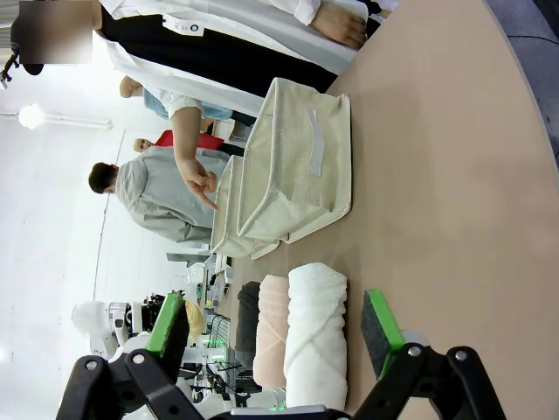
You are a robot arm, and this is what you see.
Q: Is the surface at x=445, y=207 nearer the camera than the white towel at x=314, y=342 is? True or false?
A: True.
Q: Is the surface at x=85, y=157 nearer the camera than the surface at x=216, y=371 is? True or false?
A: False.
Q: Is the surface at x=417, y=157 nearer the camera than the surface at x=58, y=80 is? True or false?
A: True.
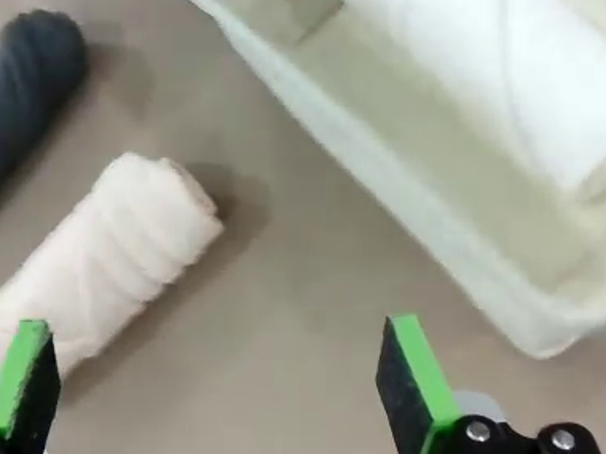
Q: Is the white towel at x=495, y=7 nearer the camera than the surface at x=15, y=363 is? True or false?
A: False.
Q: Is the surface at x=77, y=293 nearer the camera than the surface at x=128, y=96 is? True or false?
A: True.
Q: Is the surface at x=115, y=39 nearer the camera than the surface at x=267, y=236 is? True or false?
A: False.
